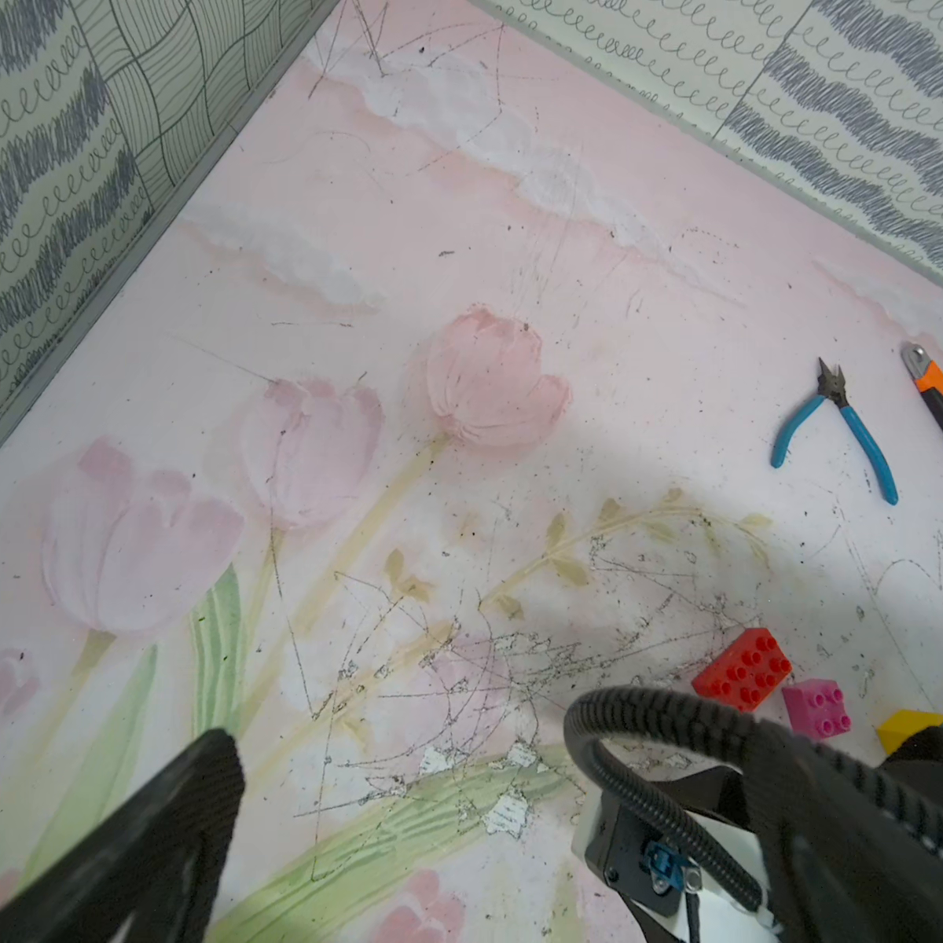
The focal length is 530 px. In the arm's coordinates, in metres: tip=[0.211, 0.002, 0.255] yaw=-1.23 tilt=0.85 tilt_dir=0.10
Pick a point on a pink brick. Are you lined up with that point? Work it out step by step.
Pink brick: pixel (815, 698)
Spot straight below the gripper: (387, 692)
Gap right in the image ≈ 0.287 m
Gap up in the image ≈ -0.007 m
Image right, in the arm's axes = (cos(yaw), sin(yaw)) = (cos(-1.23), sin(-1.23)) = (0.334, -0.942)
Image up, in the arm's axes = (-sin(yaw), cos(yaw)) = (0.942, 0.334)
Move = gap right × image right + gap up × image up = 0.287 × (0.334, -0.942) + (-0.007) × (0.942, 0.334) = (0.089, -0.273) m
Goal = tip + move = (0.211, 0.002) + (0.089, -0.273) = (0.300, -0.271) m
Length of the move = √(0.089² + (-0.273)²) = 0.287 m
Lined up (within 0.02 m)? 0.287 ≥ 0.02, so no
